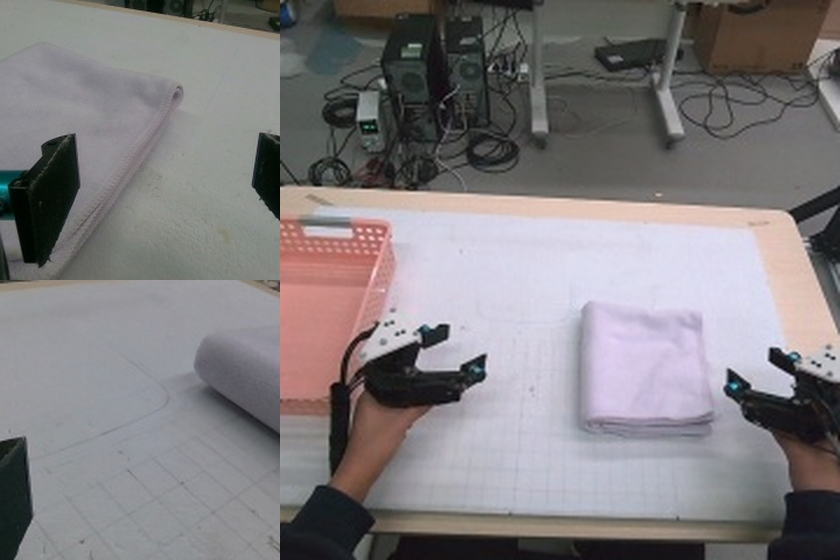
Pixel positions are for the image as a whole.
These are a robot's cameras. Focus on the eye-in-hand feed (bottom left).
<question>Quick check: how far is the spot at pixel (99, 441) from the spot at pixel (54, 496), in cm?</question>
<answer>5.0 cm</answer>
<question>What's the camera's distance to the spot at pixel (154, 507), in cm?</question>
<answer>19.1 cm</answer>
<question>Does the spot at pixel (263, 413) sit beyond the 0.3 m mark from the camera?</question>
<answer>no</answer>
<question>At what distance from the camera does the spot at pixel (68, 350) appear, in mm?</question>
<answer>308 mm</answer>
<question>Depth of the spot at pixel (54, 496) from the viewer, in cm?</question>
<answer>18.4 cm</answer>
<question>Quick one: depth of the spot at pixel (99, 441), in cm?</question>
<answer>22.4 cm</answer>
